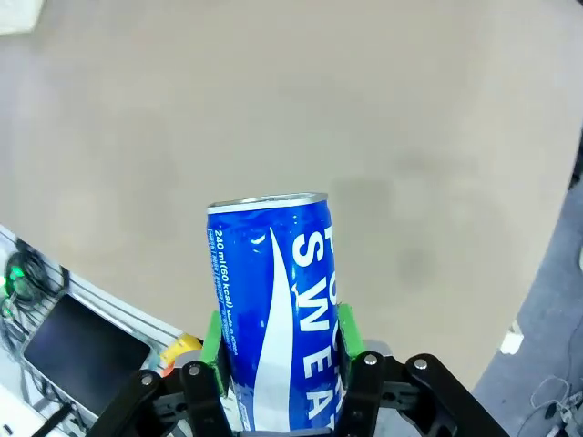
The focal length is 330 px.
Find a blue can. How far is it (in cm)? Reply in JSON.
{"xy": [270, 243], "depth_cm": 11.2}
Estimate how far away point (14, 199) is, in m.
0.41
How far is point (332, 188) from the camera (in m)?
0.33
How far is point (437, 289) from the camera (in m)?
0.34
